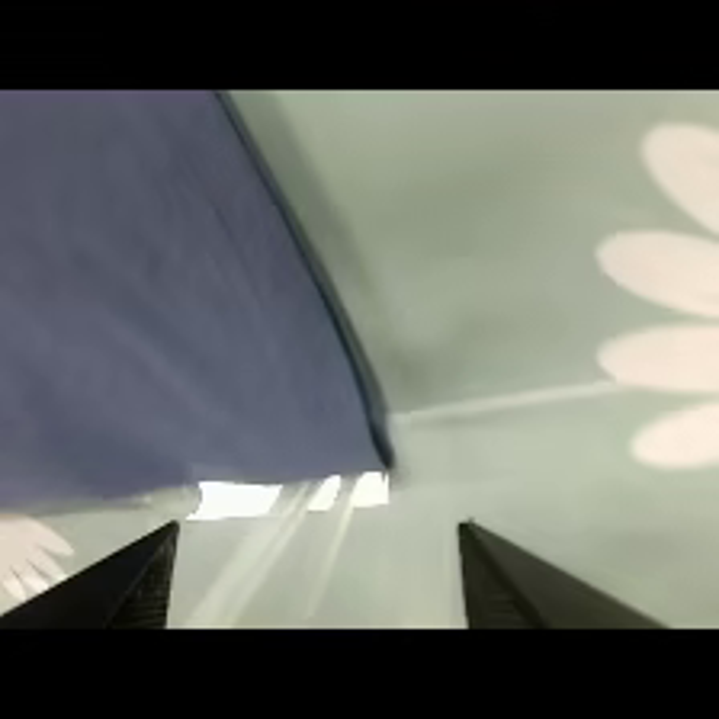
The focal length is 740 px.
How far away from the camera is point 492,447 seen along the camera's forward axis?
0.614ft

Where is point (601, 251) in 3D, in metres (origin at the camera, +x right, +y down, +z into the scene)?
(0.060, -0.030, 0.152)

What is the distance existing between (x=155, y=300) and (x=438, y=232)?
8.5 centimetres

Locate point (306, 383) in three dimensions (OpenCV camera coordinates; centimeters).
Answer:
(-0.2, -0.4, 20.2)

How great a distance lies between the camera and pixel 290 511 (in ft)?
0.77

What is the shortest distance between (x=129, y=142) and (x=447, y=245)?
0.08 m

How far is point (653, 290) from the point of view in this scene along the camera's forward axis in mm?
152

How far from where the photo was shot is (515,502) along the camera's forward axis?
19.5cm

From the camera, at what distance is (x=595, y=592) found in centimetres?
14.9

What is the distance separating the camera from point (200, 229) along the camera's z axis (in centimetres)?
18.9

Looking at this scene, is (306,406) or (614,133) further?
(306,406)

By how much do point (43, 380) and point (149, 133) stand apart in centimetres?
10.3

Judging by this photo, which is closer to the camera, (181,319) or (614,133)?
(614,133)

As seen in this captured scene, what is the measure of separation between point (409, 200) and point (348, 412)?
62mm

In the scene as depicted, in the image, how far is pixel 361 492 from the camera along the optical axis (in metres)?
0.22

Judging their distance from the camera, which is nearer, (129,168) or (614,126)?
(614,126)

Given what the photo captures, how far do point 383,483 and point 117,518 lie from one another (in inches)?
4.55

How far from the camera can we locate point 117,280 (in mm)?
210

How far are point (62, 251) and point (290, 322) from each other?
73mm

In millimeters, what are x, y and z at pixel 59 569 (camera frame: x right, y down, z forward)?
(-108, 73, 314)

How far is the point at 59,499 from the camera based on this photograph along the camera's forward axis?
28.5 cm
